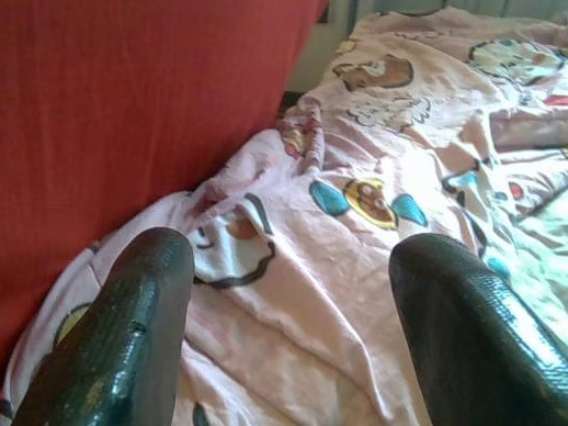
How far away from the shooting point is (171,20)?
346mm

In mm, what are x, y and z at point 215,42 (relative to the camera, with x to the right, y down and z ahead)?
(-67, -165, 426)

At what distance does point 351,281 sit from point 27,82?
29.3cm

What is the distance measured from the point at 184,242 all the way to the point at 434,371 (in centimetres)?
6.0

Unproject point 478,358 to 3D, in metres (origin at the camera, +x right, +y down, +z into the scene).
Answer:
(0.029, 0.022, 0.066)

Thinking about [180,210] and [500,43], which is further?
[500,43]

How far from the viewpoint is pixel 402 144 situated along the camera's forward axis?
71.0 cm

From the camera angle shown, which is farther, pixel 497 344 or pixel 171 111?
pixel 171 111

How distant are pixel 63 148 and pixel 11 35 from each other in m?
0.10

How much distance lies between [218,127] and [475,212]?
1.077 ft

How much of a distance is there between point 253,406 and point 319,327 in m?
0.08

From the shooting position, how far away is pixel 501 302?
0.224 feet

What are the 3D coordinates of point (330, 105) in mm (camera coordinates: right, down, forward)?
(87, -204, 852)

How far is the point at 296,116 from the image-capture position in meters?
0.79

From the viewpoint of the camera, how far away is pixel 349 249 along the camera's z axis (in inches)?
16.43

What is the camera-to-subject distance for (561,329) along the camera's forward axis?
456 millimetres

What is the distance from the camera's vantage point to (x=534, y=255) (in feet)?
1.79

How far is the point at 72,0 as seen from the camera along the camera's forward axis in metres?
0.25

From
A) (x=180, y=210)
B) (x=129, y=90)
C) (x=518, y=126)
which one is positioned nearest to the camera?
(x=129, y=90)

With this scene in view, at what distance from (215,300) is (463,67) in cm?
81.8

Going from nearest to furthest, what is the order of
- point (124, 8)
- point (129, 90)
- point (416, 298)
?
point (416, 298) < point (124, 8) < point (129, 90)

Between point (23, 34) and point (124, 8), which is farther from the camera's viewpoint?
point (124, 8)

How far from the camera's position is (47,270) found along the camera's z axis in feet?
1.23
